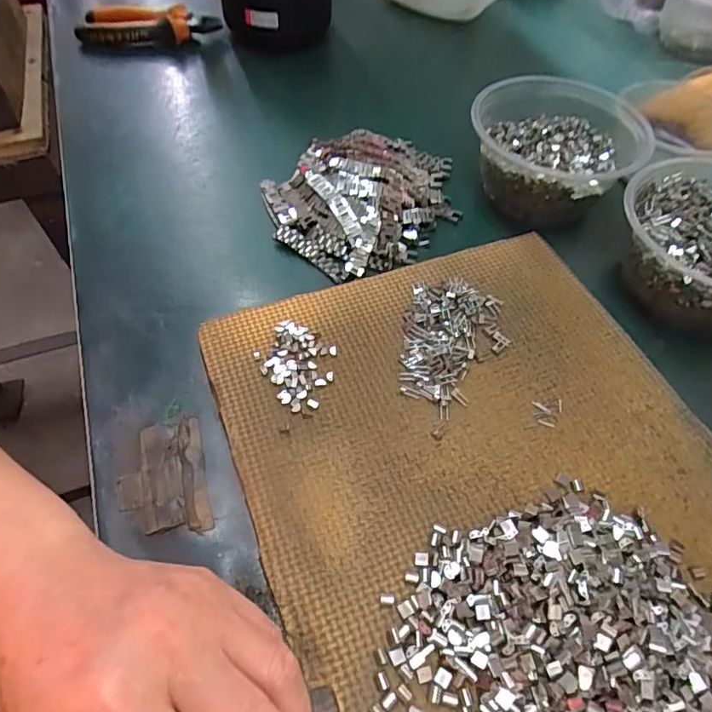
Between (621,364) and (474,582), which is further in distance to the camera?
(621,364)

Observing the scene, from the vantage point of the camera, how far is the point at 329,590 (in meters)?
0.25

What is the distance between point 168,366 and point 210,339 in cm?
3.2

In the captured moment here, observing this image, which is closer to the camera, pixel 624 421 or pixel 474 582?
pixel 474 582

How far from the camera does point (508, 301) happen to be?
0.36 m

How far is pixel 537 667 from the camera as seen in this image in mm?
223

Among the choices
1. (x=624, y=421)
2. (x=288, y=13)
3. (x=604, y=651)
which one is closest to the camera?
(x=604, y=651)

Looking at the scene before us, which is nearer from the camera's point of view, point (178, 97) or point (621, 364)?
point (621, 364)

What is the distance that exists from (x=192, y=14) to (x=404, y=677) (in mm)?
646

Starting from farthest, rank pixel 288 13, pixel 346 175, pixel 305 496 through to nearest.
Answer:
1. pixel 288 13
2. pixel 346 175
3. pixel 305 496

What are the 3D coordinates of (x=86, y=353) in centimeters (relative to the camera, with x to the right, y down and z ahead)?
(-17.1, -0.2, 33.1)

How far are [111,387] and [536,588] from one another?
26.4 centimetres

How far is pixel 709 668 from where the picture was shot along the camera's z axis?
0.757 feet

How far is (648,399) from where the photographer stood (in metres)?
0.32

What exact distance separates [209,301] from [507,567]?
25.4 cm

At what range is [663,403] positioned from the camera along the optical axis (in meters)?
0.32

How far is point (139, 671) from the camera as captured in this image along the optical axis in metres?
0.17

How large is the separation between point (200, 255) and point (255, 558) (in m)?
0.23

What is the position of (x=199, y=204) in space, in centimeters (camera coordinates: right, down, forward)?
(-12.7, -12.3, 42.6)

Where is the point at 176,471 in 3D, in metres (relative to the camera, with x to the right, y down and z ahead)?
(-0.099, 0.064, 0.289)

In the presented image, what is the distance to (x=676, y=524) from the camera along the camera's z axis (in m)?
0.28

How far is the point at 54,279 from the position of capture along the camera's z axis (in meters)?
1.42

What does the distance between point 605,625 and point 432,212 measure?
0.985 feet
